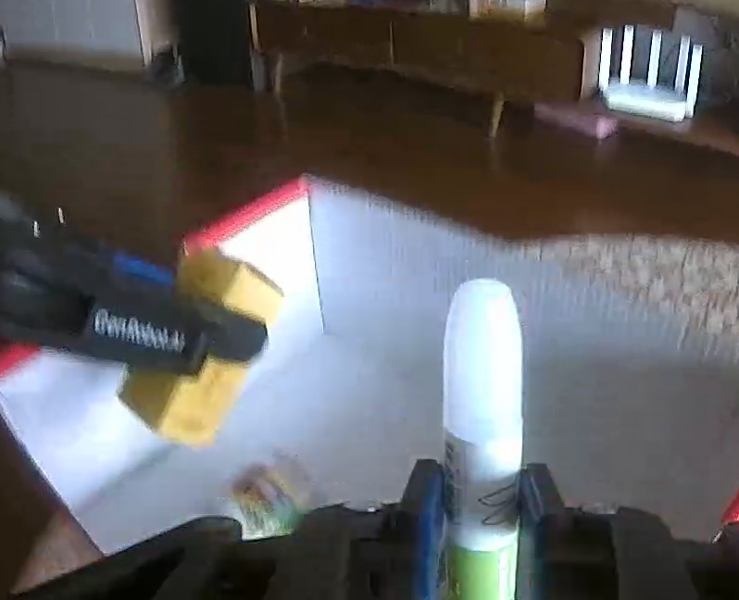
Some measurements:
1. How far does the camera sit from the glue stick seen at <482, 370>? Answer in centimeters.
11.1 cm
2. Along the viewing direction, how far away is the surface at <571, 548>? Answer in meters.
0.094 m
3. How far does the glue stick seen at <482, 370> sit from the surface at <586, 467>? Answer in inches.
9.9 in
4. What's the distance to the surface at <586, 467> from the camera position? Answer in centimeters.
33.3 cm
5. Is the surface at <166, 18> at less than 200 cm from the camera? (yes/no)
no
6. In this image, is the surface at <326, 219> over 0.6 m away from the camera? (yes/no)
no
